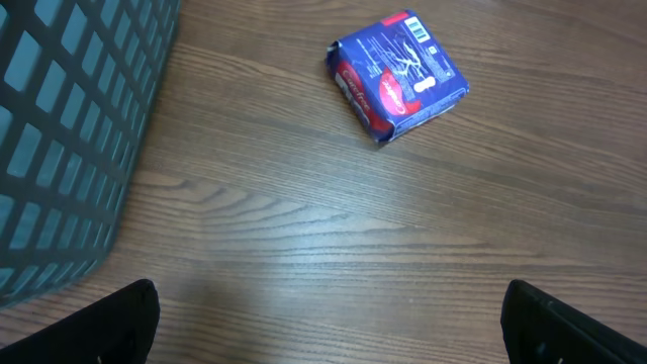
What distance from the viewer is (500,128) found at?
1.440ft

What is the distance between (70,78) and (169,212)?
177 mm

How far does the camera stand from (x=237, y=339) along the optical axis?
1.070 feet

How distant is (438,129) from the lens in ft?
1.384

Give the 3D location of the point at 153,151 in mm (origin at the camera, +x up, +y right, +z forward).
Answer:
(34, -187, 354)

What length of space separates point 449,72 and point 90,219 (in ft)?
1.269

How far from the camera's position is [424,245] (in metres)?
0.382

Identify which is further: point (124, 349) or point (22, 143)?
point (22, 143)

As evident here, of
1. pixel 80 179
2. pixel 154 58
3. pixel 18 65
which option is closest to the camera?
pixel 18 65

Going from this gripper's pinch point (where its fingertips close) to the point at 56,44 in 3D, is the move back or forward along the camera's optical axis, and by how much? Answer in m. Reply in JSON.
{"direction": "forward", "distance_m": 0.080}

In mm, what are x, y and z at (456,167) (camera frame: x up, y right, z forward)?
(19, 165, 414)

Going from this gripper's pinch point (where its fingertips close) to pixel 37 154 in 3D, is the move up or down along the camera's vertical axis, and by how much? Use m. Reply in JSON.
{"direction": "up", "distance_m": 0.049}

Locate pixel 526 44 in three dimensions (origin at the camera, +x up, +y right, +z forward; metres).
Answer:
(0.204, 0.298, 0.482)

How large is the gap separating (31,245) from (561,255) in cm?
52.2

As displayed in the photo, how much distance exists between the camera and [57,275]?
0.228 metres

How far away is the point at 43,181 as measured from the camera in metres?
0.189

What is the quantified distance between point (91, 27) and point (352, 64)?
23.7cm

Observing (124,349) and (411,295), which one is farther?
(411,295)

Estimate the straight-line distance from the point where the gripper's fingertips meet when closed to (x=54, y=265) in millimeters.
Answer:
223

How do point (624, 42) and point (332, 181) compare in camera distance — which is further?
point (624, 42)

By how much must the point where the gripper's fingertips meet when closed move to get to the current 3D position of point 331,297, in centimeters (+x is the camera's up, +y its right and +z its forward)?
(-8.9, 0.7, 25.6)

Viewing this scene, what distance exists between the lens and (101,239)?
291 mm

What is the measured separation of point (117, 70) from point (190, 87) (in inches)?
5.16

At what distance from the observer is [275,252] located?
0.352 m

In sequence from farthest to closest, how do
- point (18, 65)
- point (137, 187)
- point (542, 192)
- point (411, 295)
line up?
point (542, 192) > point (411, 295) > point (137, 187) > point (18, 65)

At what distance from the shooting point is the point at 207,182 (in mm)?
356

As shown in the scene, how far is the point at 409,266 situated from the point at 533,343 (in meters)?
0.307
